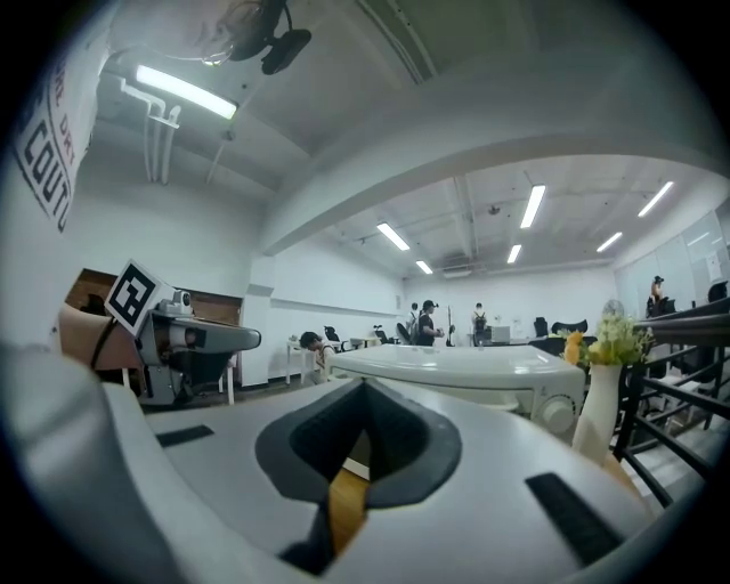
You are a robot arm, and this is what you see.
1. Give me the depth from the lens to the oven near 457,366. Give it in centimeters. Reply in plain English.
About 23 cm from the camera.
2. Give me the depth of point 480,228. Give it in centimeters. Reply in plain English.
About 388 cm from the camera.
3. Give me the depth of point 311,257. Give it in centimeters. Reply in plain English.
About 343 cm from the camera.
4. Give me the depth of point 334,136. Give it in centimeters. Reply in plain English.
About 173 cm from the camera.
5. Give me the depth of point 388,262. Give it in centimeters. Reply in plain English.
About 548 cm from the camera.
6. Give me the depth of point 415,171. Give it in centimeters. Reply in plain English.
About 109 cm from the camera.
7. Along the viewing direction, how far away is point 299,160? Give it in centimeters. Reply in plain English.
Point 299,160 sits about 204 cm away.
